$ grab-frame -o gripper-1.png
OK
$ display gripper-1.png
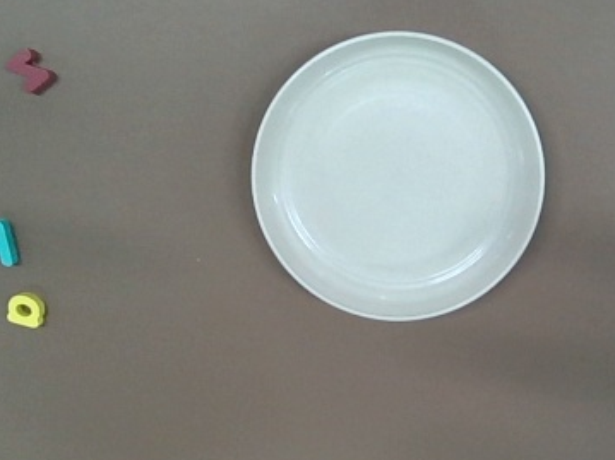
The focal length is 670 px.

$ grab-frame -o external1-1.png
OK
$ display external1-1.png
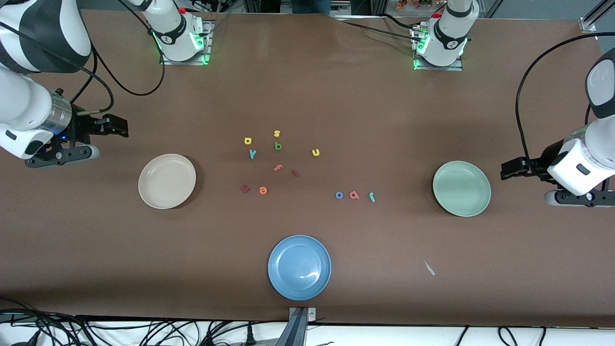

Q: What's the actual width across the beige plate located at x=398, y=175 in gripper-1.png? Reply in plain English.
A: Width-wise, the beige plate located at x=398, y=175 in gripper-1.png comes in at 7.9 inches.
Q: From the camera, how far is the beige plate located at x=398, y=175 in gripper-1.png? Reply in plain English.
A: Measured from the camera, the beige plate located at x=398, y=175 in gripper-1.png is 18.4 inches away.
